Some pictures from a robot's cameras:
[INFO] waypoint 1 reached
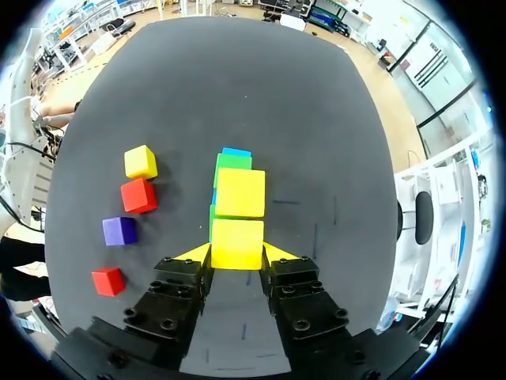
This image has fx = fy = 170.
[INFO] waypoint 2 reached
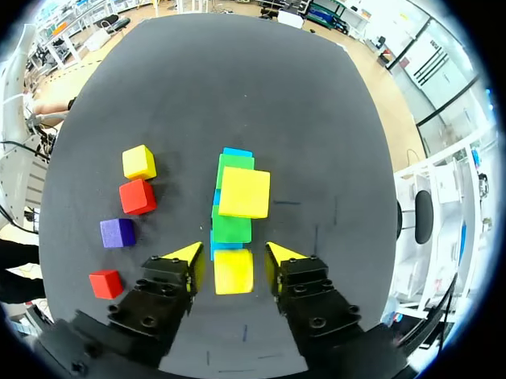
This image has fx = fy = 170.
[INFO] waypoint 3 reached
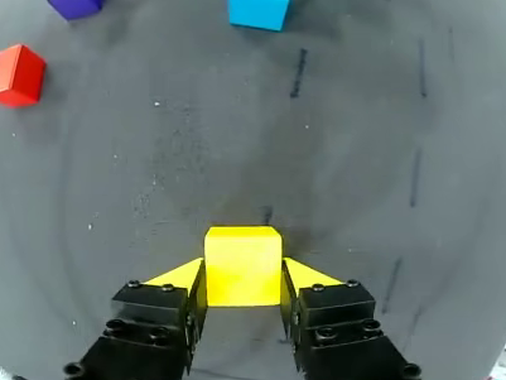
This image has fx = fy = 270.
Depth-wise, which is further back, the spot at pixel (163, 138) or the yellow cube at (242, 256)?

spot at pixel (163, 138)

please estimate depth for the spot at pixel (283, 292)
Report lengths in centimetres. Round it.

10

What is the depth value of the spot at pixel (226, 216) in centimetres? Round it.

13

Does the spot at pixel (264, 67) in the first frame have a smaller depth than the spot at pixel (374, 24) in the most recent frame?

No.

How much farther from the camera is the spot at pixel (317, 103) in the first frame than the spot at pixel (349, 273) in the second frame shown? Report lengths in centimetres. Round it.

4

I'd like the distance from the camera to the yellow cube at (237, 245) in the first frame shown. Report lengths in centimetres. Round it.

9

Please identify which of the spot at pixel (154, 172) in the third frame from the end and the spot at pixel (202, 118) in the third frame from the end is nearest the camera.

spot at pixel (154, 172) in the third frame from the end

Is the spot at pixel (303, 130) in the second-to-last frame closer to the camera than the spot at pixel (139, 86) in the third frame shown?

No.

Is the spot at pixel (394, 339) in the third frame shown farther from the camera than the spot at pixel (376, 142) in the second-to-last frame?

No.

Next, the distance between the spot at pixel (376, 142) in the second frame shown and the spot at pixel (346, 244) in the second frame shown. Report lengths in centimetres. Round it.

21

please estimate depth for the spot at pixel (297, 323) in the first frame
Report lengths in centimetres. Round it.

4

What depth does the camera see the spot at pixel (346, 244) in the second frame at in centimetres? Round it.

21

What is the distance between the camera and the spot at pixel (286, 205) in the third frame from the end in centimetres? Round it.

20

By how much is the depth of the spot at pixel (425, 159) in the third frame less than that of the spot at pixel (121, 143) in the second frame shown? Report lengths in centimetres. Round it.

4

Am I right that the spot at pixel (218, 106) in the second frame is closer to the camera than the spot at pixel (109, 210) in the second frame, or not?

No.

